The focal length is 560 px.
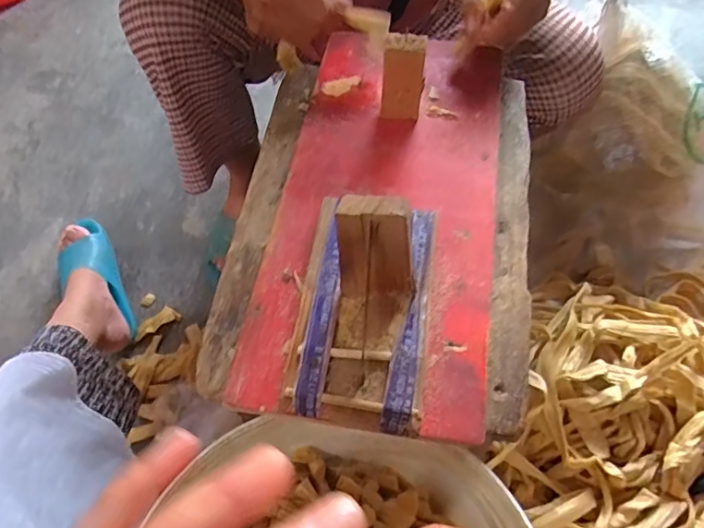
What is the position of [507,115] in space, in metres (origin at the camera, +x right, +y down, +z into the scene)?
(0.141, -0.134, 0.504)

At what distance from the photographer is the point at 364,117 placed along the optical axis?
1.612 feet

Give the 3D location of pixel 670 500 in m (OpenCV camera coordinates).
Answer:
(0.380, 0.283, 0.666)

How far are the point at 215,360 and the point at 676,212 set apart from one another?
801 mm

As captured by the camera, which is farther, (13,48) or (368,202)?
(13,48)

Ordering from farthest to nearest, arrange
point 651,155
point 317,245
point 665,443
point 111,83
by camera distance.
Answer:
point 111,83 → point 651,155 → point 665,443 → point 317,245

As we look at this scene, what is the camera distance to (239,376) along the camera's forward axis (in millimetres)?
369

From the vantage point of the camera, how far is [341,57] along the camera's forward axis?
1.755 ft

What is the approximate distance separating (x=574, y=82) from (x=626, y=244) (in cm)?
34.5

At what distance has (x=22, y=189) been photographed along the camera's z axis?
3.374 ft

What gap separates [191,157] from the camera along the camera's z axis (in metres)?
0.74

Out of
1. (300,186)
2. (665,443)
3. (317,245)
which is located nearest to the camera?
(317,245)

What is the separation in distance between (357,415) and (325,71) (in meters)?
0.33

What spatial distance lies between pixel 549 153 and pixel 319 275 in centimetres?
58.7

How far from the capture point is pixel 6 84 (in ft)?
3.82

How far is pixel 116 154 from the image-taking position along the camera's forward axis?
1.07 meters

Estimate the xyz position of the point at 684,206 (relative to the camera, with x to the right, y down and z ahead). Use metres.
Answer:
(0.526, -0.092, 0.884)

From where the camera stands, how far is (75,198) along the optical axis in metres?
1.02

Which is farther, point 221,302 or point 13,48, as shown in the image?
point 13,48

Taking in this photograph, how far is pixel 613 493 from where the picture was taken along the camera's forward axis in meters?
0.68

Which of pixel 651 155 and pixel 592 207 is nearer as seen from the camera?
pixel 651 155

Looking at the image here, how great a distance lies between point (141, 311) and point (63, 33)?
29.64 inches

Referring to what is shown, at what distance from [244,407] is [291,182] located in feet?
0.61
